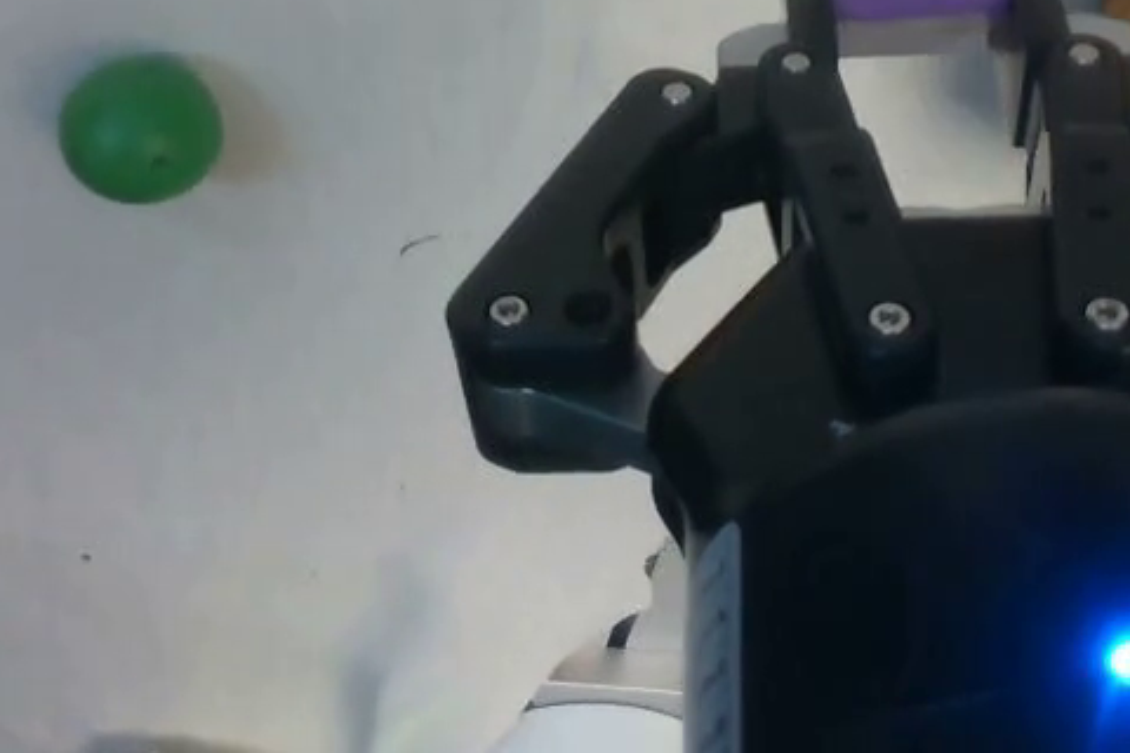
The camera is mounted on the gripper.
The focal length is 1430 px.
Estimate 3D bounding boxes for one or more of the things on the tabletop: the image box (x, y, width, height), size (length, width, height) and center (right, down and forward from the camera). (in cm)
- green ball: [59, 54, 165, 148], [4.0, 3.2, 4.4], [-12.0, -8.0, 42.9] cm

